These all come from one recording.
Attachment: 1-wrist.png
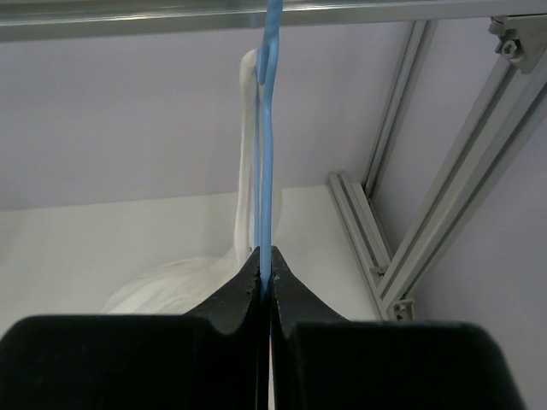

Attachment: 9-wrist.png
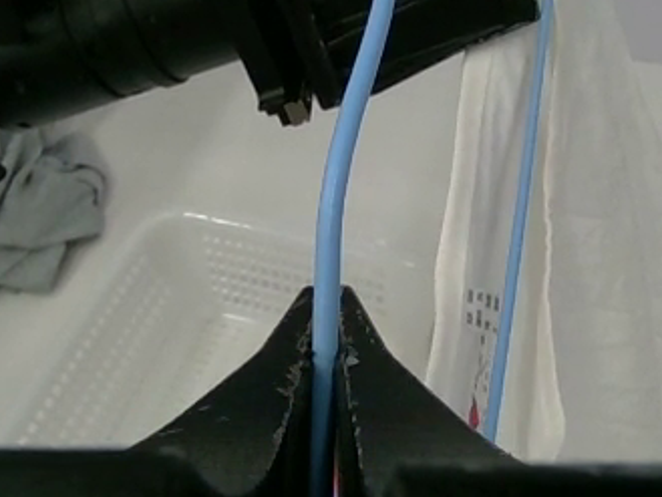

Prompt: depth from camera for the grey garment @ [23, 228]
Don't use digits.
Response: seventy-six centimetres

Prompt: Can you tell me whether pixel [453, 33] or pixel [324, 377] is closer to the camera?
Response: pixel [324, 377]

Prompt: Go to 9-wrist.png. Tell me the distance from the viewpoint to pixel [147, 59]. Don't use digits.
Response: twenty-eight centimetres

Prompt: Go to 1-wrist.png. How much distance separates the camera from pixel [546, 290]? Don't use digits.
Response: thirty-four centimetres

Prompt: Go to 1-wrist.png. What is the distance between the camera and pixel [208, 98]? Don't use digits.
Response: fifty-eight centimetres

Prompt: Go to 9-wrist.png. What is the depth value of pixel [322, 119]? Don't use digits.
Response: eighty-seven centimetres

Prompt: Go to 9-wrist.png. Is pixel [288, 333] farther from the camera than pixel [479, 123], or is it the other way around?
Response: pixel [479, 123]

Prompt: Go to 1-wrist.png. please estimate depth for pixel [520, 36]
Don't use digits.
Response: twenty-two centimetres

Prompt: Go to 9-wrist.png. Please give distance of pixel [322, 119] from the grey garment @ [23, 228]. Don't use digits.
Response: thirty-three centimetres

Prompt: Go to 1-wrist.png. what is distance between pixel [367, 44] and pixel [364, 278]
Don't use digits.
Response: forty-one centimetres

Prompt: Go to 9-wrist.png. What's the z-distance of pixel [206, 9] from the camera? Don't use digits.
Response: twenty-six centimetres

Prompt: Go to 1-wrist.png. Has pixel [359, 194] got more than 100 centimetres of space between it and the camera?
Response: no

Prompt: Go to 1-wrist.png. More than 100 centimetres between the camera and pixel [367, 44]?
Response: no

